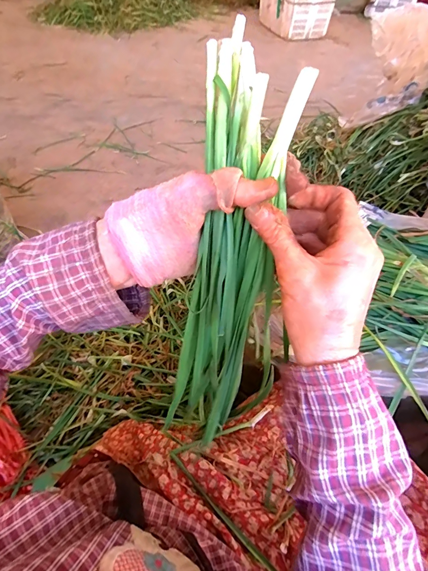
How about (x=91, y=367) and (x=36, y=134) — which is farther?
(x=36, y=134)

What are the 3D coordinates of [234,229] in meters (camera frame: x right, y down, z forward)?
(0.016, -0.042, 0.241)

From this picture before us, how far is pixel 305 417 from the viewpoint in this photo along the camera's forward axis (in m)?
0.210

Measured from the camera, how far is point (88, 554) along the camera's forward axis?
24.2cm

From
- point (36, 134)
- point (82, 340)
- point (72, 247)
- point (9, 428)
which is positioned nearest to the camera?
point (72, 247)

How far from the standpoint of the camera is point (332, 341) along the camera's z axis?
200mm

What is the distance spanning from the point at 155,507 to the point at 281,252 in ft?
1.188

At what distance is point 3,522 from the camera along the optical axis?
0.792ft

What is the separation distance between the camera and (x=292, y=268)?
209 millimetres

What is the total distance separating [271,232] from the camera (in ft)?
0.717

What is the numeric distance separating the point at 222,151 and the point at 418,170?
4.047ft

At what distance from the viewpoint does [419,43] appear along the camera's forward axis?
1285 mm

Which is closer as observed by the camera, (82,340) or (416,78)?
(82,340)

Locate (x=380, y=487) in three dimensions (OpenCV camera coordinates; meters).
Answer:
(0.101, 0.123, 0.195)

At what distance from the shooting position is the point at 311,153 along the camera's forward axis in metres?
1.461

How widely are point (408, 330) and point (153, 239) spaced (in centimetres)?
44.6

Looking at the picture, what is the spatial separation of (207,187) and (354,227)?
100 millimetres

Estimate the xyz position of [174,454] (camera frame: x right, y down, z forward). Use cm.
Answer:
(-5.6, 23.8, 45.2)

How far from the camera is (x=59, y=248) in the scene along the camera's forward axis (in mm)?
243

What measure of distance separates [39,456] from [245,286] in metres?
0.700

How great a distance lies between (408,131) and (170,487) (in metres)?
1.424

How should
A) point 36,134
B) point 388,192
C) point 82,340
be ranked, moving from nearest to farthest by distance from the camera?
point 82,340 < point 388,192 < point 36,134

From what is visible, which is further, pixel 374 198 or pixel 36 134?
pixel 36 134
